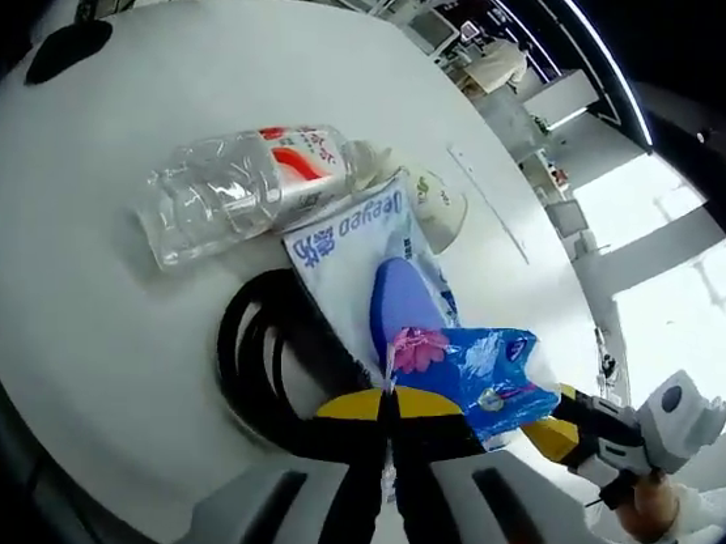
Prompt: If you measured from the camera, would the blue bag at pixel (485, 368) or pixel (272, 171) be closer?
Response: Pixel (272, 171).

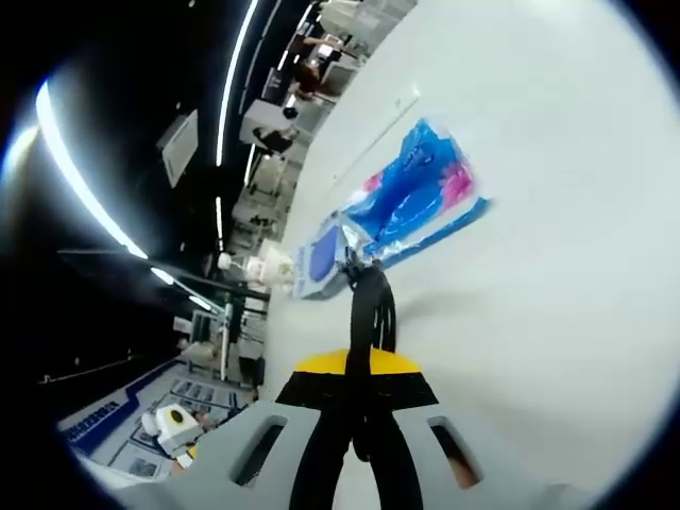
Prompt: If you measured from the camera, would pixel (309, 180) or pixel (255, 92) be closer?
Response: Pixel (309, 180).

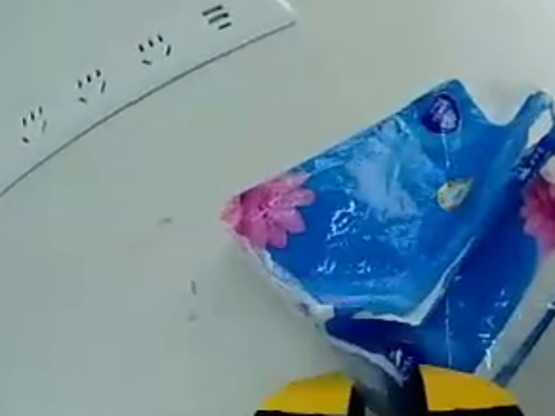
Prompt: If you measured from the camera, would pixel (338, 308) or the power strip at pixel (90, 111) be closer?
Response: Pixel (338, 308).

